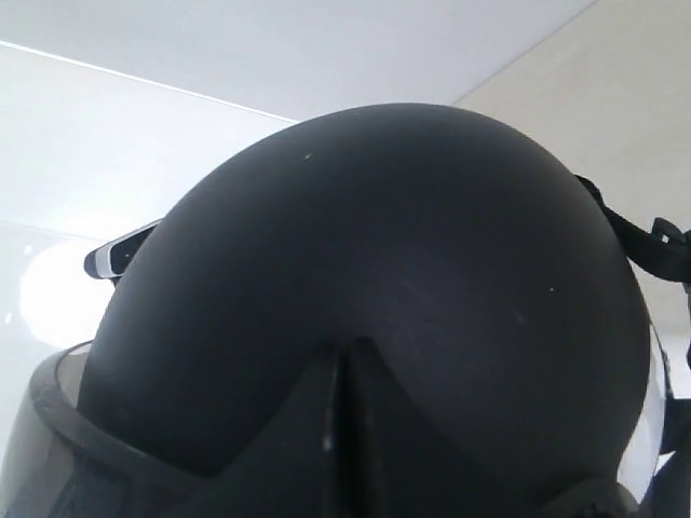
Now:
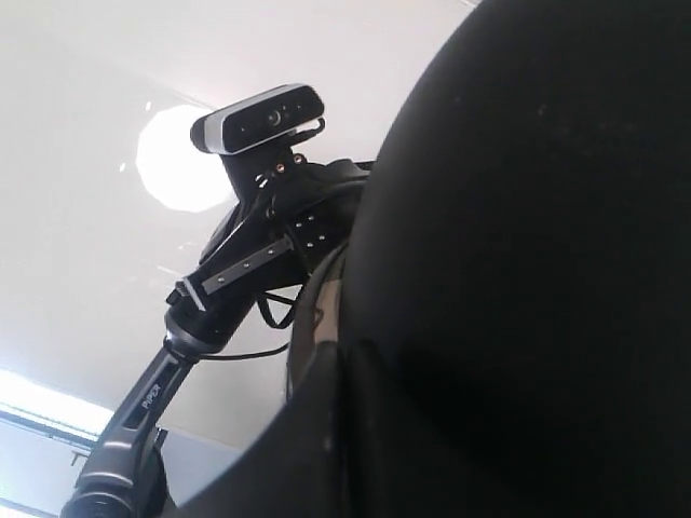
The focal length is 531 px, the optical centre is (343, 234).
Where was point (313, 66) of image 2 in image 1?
[151, 204]
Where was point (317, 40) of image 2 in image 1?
[150, 181]
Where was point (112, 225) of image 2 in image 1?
out of view
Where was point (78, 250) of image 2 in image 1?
out of view
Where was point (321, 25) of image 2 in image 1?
[151, 167]
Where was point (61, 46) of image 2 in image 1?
out of view
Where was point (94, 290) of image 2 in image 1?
out of view
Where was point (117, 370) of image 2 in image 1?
out of view
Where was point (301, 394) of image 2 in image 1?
on the gripper
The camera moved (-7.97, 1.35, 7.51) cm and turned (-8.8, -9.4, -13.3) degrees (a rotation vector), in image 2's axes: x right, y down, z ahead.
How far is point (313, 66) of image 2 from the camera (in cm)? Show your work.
Match in image 1: (151, 204)
Lens distortion: small
Without the rotation = (151, 204) rotated by (8.8, 9.4, 13.3) degrees = (262, 91)
Shift in x = 262 - 313 = -51 px
Pixels from centre = 262 - 343 = -81 px
Depth = (focal length · move right - pixels from centre · move ahead) / shift = (531 · (-7.97) - (-81) · 7.51) / (-51) = (-4232.07 - (-608.31)) / (-51) = -3623.76 / (-51) = 71.1 cm
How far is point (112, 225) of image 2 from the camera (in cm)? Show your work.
Match in image 1: out of view, so can't triangulate
Estimated depth ≈ 67.9 cm
